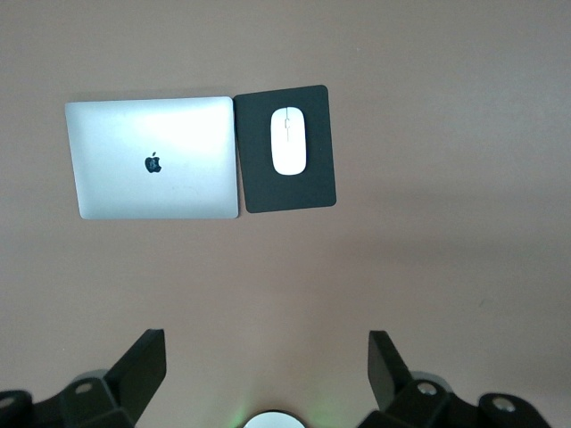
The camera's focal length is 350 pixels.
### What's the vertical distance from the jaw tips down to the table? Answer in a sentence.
The tips are 469 mm up.

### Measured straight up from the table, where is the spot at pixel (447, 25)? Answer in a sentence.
It's 0 mm up.

